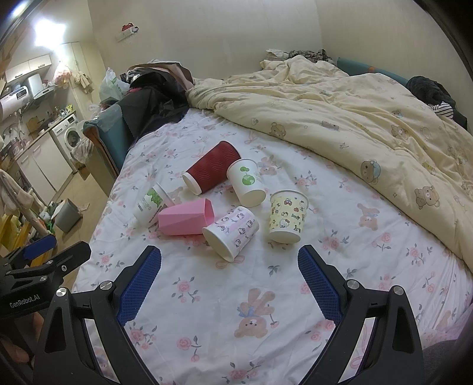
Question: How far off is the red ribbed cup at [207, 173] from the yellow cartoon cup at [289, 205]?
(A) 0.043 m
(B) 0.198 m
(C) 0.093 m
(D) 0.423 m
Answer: B

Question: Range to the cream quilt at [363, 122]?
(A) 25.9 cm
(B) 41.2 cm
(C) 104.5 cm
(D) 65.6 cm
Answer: B

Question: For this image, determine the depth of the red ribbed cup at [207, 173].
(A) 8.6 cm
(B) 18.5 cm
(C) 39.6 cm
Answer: C

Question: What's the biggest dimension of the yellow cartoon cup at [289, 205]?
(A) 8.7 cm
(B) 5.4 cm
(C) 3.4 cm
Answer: A

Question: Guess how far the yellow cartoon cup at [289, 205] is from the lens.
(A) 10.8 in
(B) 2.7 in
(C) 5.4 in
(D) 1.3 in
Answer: A

